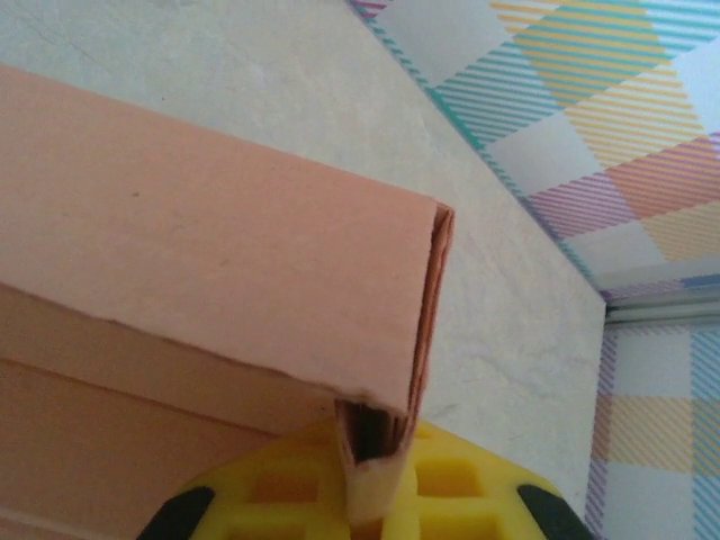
What move in the plane perpendicular to the gripper's axis makes the tool tip face the cardboard at (194, 269) head-on (centimeters)?
Answer:
2.8 centimetres left, 4.1 centimetres up
What's the depth of the cardboard at (194, 269) in this frame (centimeters)?
Answer:
approximately 7.2 centimetres
